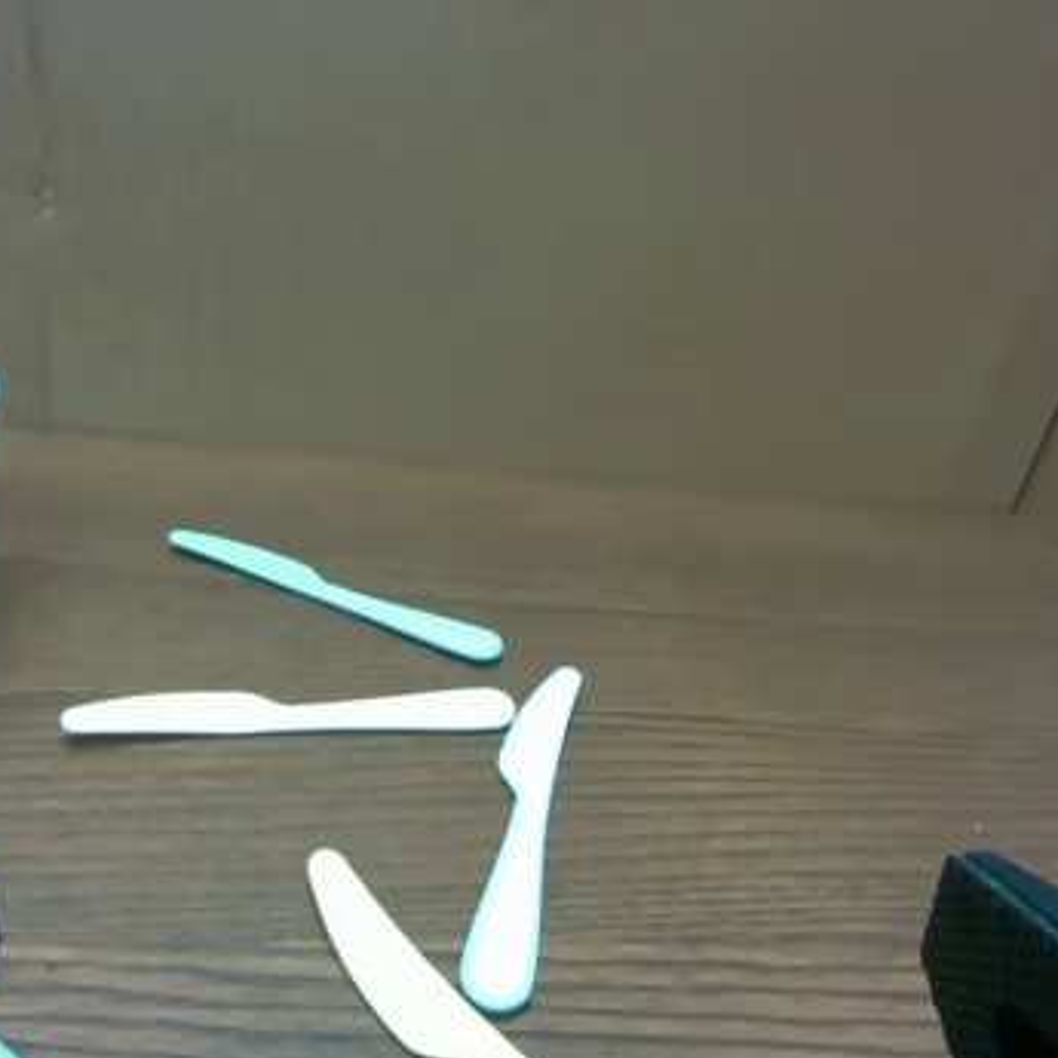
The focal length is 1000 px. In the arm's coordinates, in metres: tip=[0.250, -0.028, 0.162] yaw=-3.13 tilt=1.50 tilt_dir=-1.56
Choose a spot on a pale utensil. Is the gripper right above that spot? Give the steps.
Pale utensil: at (440, 1028)
Spot straight below the gripper: below the image
Error right in the image: about 0.025 m
Error up in the image: about 0.115 m
Image right, in the arm's axes = (cos(yaw), sin(yaw)) = (cos(-3.13), sin(-3.13)) = (-1.000, -0.012)
Image up, in the arm's axes = (-sin(yaw), cos(yaw)) = (0.012, -1.000)
Move = error right * image right + error up * image up = 0.025 * (-1.000, -0.012) + 0.115 * (0.012, -1.000) = (-0.024, -0.115) m
New position = tip + move = (0.250, -0.028) + (-0.024, -0.115) = (0.226, -0.143) m
Length of the move = sqrt((-0.024)^2 + (-0.115)^2) = 0.117 m
Lined up (within 0.02 m)? 0.117 >= 0.02, so no
